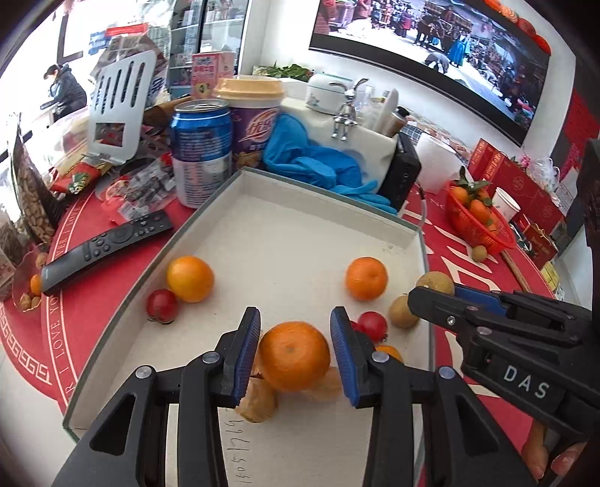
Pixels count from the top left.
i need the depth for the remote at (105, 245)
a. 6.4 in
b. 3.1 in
a.
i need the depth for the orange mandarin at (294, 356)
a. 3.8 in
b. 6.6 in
a.
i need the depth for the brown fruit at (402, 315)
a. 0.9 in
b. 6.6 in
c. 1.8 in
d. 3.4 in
b.
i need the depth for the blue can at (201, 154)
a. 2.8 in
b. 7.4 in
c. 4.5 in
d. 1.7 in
b.
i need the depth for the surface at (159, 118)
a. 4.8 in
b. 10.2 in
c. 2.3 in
b.
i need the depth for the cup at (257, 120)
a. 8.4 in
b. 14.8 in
a.
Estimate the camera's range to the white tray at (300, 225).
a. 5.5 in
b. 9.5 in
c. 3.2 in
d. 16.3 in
b.
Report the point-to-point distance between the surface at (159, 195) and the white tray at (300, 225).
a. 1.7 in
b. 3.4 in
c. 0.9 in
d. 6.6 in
d.
